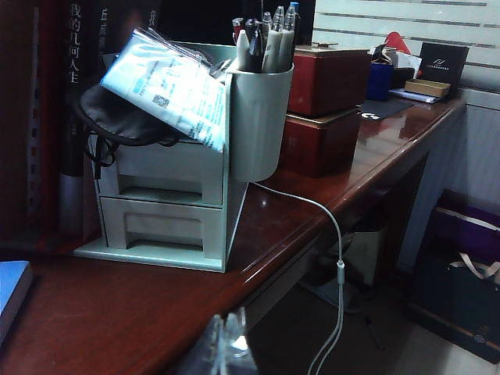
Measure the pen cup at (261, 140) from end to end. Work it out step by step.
Actual size ~ 9.8 cm
Endpoints: (261, 73), (261, 180)
Size in pixels = 180 - 73 = 107 px
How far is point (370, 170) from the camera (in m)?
0.596
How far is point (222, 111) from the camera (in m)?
0.300
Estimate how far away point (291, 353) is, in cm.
118.0
